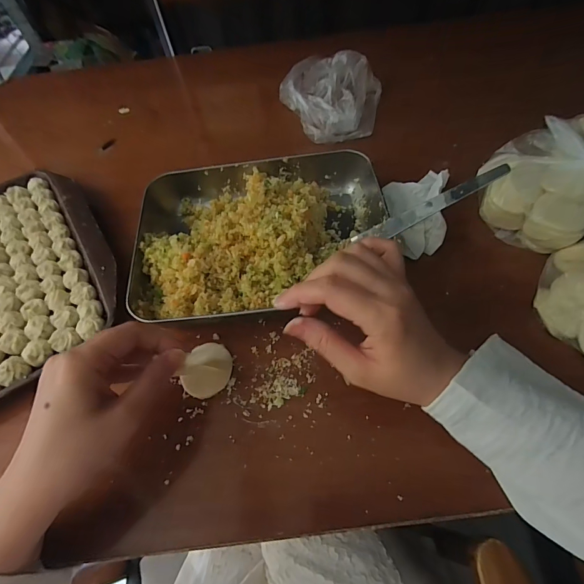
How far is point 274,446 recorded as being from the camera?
29.6 centimetres

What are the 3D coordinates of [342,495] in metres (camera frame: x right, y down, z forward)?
(0.038, 0.155, 0.275)

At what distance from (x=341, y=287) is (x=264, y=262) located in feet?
0.434

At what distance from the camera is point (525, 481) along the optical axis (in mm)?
243

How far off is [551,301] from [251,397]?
28.6 cm

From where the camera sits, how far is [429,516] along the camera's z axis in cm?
26.7

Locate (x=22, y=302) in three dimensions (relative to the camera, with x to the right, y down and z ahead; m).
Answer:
(-0.277, 0.011, 0.371)

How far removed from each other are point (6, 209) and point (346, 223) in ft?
1.380

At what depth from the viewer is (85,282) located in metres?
0.381

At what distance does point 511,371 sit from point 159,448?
0.931 ft

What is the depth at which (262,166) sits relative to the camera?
42.1cm

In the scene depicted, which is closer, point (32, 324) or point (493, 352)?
point (493, 352)

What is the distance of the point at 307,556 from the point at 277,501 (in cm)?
17.8

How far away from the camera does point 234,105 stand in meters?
0.853

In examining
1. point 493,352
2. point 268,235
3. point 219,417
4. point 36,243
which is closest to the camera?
point 493,352

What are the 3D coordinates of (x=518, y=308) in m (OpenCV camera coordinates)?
(0.218, 0.016, 0.346)

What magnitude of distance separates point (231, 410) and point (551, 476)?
0.235 metres

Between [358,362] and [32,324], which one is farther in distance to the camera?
[32,324]

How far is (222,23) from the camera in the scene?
0.733m

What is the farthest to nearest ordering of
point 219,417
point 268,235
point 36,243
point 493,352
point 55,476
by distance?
point 36,243 → point 268,235 → point 219,417 → point 493,352 → point 55,476

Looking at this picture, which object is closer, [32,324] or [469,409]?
[469,409]

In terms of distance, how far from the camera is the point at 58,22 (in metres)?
0.830

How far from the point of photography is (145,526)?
0.273 m
